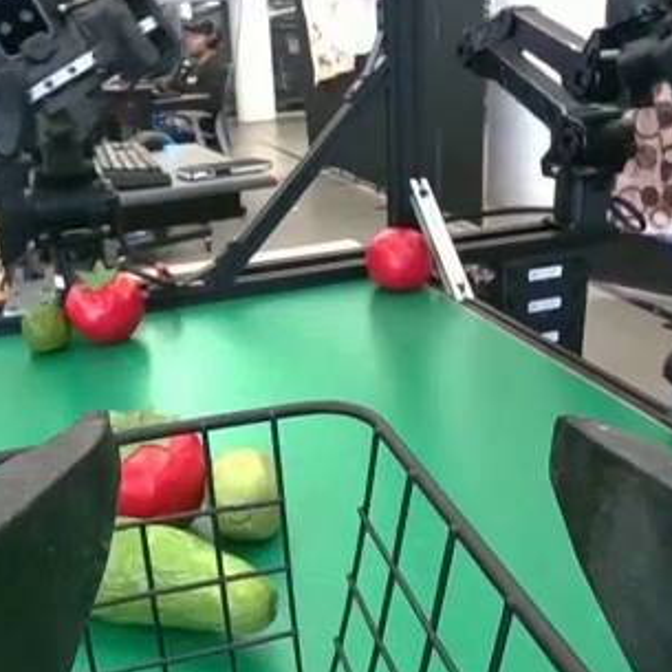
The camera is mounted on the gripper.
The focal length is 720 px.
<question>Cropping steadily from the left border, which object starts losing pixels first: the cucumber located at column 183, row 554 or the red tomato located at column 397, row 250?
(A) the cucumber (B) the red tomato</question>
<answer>A</answer>
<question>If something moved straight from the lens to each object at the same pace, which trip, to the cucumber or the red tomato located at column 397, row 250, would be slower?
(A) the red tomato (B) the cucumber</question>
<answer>A</answer>
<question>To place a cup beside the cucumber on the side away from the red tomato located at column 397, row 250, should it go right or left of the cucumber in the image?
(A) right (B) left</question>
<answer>B</answer>
